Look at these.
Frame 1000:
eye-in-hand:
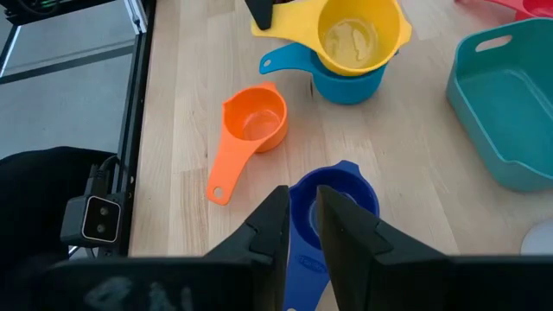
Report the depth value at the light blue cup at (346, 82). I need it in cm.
27.8

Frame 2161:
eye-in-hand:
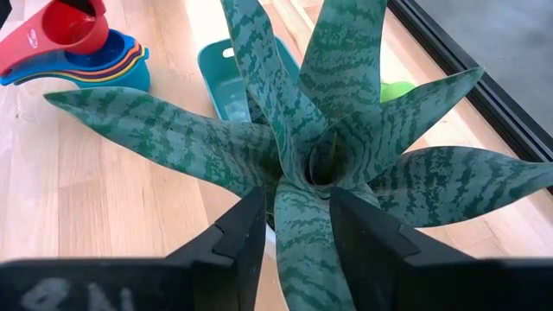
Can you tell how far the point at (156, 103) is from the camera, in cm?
11.7

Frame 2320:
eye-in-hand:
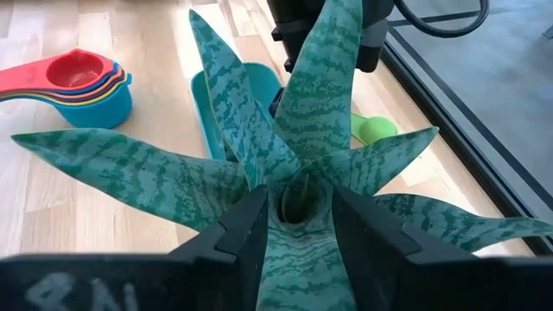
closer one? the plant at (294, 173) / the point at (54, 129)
plant at (294, 173)

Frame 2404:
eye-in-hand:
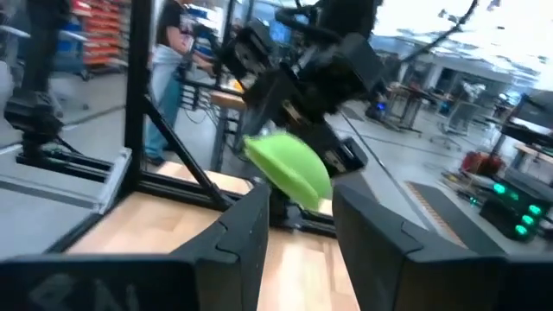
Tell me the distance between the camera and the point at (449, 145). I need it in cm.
534.4

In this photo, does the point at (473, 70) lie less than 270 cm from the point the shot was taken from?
no

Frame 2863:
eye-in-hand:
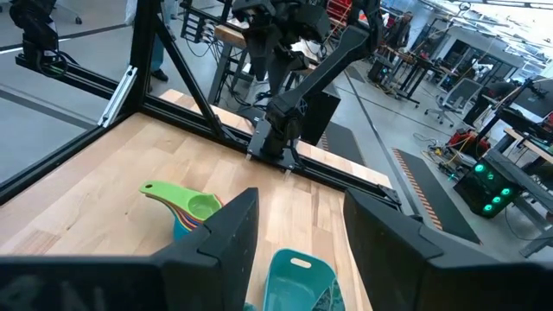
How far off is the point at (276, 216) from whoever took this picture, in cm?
55.0

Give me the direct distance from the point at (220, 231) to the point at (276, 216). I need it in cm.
49.4

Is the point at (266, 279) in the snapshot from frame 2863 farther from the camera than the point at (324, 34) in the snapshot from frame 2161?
yes

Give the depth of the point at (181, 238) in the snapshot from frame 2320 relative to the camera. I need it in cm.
27.5

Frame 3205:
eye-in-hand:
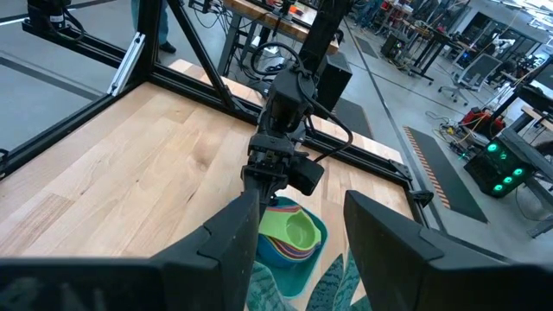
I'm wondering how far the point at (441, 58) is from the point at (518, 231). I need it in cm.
447.4

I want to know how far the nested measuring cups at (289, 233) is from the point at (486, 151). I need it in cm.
365.3

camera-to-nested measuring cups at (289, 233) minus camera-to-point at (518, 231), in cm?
-215.3

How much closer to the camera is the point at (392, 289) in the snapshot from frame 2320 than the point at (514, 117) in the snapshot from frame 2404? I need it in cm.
339.3

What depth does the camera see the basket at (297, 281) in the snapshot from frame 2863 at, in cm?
44.2

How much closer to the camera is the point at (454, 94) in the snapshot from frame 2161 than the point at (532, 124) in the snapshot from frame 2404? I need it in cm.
313.7

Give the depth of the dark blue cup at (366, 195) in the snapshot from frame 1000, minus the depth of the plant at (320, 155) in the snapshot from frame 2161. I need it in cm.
7.0

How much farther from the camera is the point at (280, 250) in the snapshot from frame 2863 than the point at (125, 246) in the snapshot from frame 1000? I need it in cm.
14.1

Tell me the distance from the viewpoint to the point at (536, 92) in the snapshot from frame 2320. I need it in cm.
190.6

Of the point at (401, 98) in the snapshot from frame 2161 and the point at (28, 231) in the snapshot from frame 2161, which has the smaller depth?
point at (401, 98) in the snapshot from frame 2161

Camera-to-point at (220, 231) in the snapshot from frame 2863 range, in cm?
6.7

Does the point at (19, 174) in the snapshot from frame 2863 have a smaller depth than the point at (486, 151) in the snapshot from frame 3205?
yes

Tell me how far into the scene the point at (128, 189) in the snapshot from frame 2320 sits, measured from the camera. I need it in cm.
11.5

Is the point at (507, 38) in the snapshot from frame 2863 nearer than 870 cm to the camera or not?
yes

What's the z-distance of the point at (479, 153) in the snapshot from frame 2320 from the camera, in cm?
37.9

